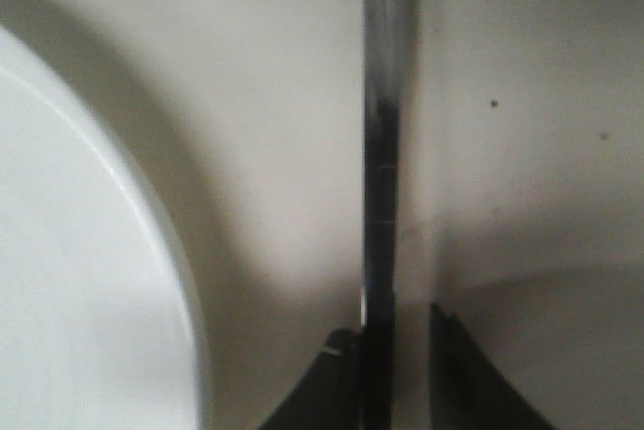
[request] how far do the fingers have to go forward to get to the round white plate seen at (102, 368)
(in millimetres)
[reply] The forward offset of the round white plate seen at (102, 368) from the gripper's fingertips along the gripper's pointing direction is 14 millimetres.
[request] Align with the round white plate seen at (102, 368): left or right?
[reply] In the photo, the round white plate seen at (102, 368) is found to the left of the gripper.
